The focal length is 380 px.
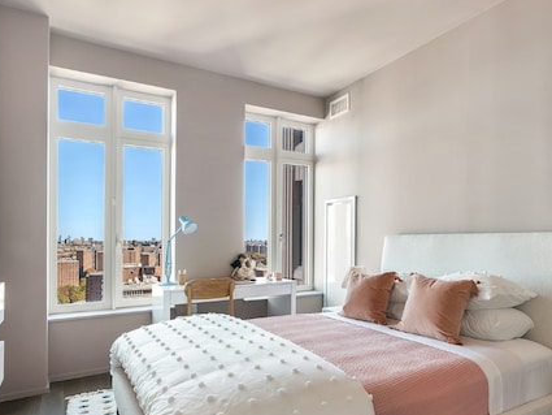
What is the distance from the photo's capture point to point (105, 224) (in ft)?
12.7

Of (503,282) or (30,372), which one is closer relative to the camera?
(503,282)

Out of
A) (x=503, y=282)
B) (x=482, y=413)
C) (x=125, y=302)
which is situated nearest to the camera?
(x=482, y=413)

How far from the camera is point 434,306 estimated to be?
2265mm

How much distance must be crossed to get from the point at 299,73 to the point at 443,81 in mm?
1542

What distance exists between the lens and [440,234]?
10.0 ft

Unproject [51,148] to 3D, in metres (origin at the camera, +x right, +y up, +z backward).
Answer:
(-2.06, 0.52, -3.73)

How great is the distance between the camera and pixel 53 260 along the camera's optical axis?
11.9ft

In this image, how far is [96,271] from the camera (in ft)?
12.5

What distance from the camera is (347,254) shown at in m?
4.33

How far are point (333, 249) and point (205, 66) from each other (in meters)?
2.45

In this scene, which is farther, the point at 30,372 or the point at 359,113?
the point at 359,113

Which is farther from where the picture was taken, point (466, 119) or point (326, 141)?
point (326, 141)

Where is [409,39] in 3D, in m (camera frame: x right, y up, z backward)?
(1.19, 1.47, -3.41)

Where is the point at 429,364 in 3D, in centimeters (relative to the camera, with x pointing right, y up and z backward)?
(74, -76, -175)

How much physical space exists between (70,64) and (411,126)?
3117 mm

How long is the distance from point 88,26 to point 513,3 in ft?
11.0

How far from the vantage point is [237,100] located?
4.36 m

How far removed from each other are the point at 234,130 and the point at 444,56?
2221mm

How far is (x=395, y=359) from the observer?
1.84 m

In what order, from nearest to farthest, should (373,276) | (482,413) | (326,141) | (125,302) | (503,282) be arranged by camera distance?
(482,413)
(503,282)
(373,276)
(125,302)
(326,141)

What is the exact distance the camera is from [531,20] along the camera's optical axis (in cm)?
263

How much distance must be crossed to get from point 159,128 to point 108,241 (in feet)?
4.23
